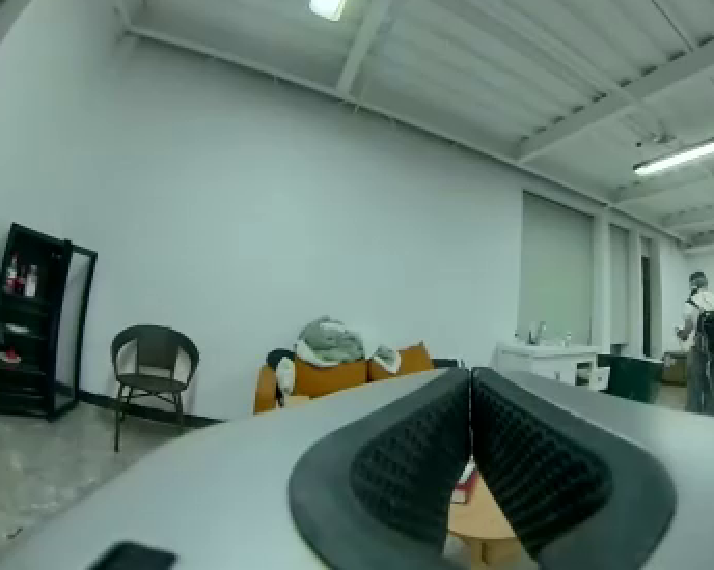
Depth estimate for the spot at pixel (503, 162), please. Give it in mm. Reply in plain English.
The estimated depth of the spot at pixel (503, 162) from the camera is 3039 mm.
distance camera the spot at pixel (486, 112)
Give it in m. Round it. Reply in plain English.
The z-distance from the camera to the spot at pixel (486, 112) is 2.45 m.
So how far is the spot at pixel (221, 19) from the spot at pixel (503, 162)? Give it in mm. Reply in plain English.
distance from the spot at pixel (221, 19) to the spot at pixel (503, 162) is roughly 3059 mm
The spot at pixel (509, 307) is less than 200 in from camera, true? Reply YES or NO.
YES
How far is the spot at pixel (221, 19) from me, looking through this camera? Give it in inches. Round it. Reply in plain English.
The distance from the camera to the spot at pixel (221, 19) is 80 in.
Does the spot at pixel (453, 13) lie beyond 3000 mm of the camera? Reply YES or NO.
NO
